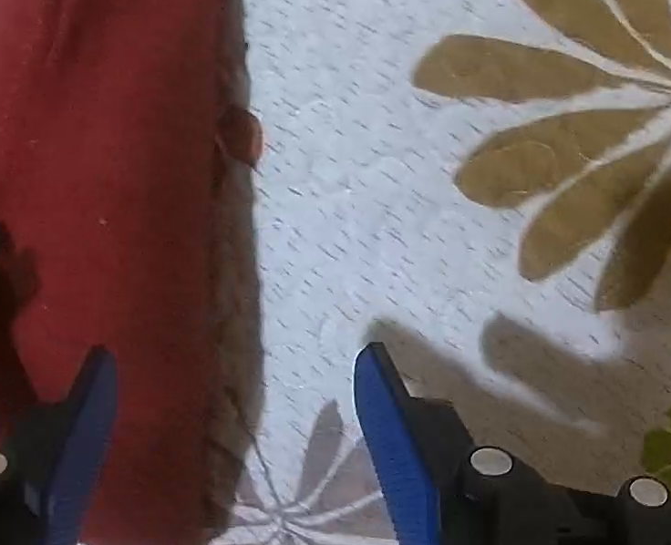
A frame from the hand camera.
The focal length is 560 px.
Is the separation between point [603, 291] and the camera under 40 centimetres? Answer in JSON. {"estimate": true}
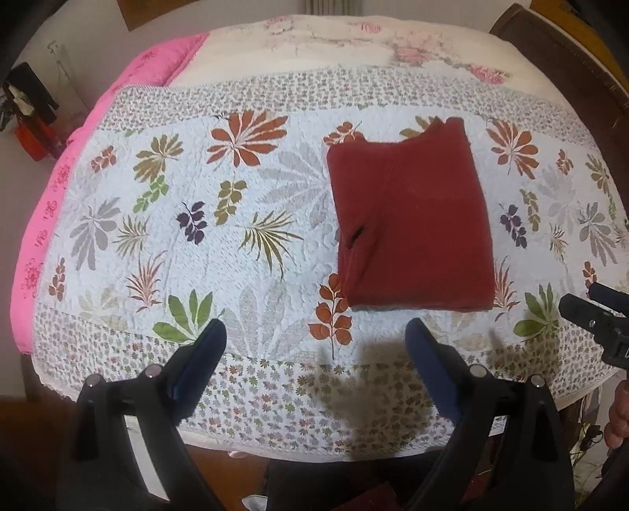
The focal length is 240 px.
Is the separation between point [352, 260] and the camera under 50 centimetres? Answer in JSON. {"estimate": true}
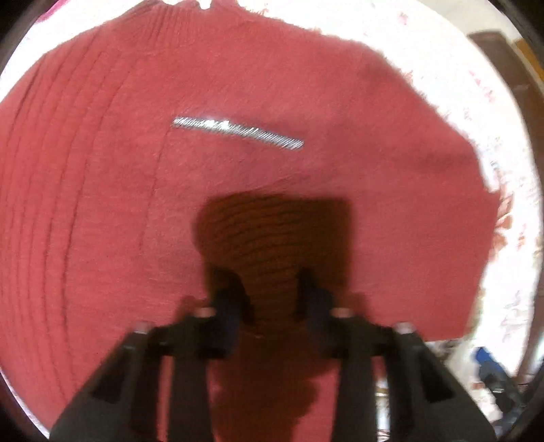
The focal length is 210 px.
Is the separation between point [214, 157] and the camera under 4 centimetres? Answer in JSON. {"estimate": false}
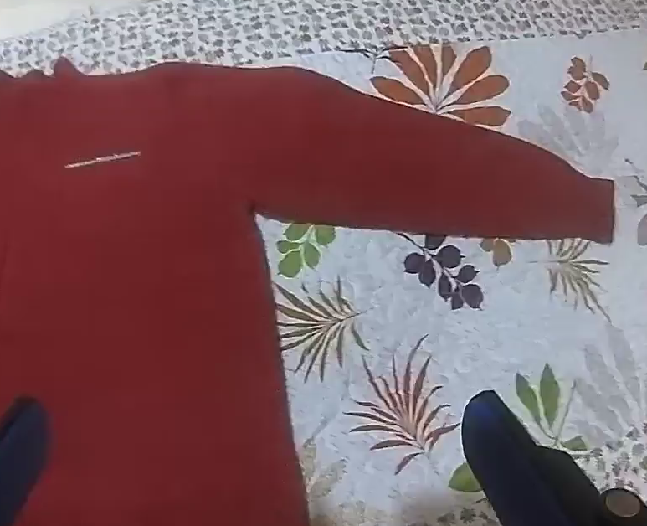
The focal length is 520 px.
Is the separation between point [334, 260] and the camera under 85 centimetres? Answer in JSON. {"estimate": true}
